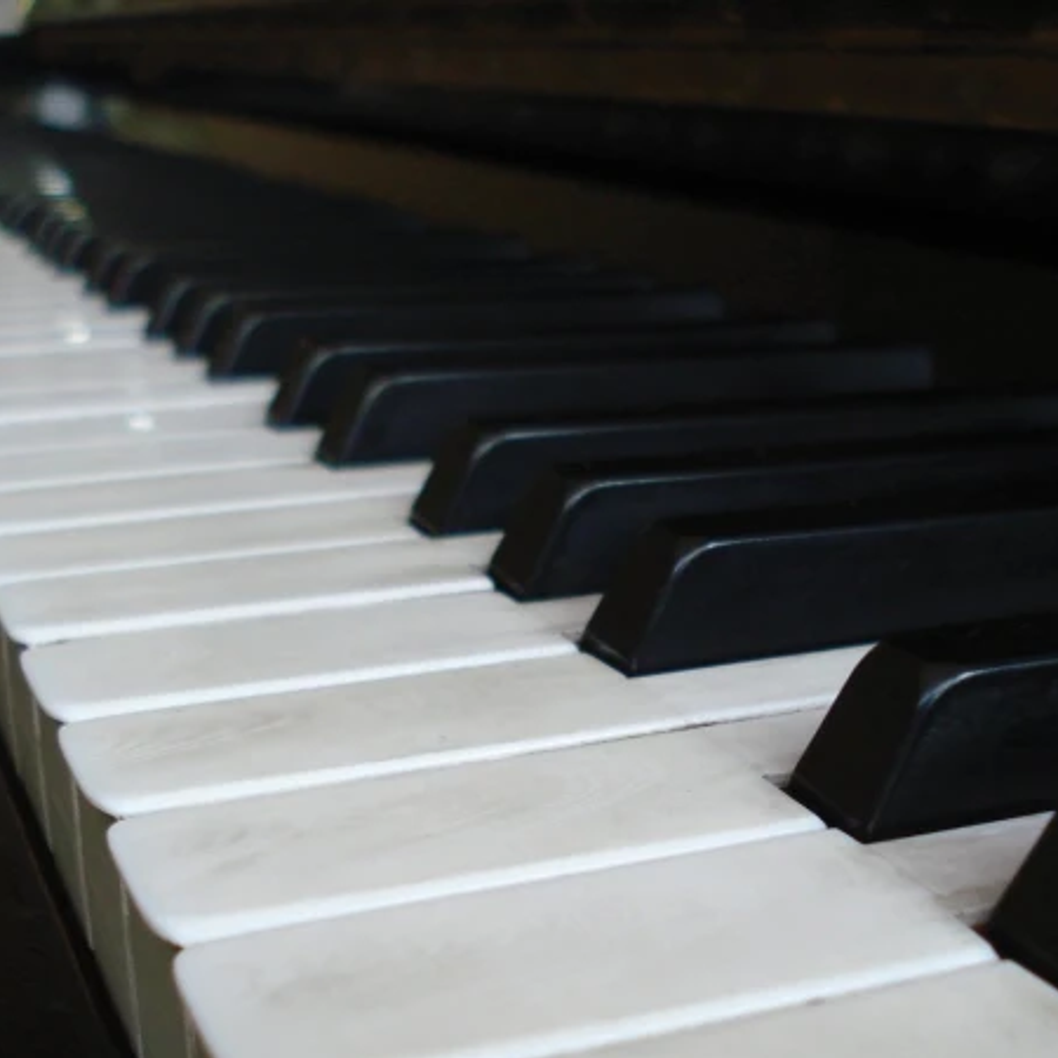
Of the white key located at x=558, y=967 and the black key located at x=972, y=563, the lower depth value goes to the white key.
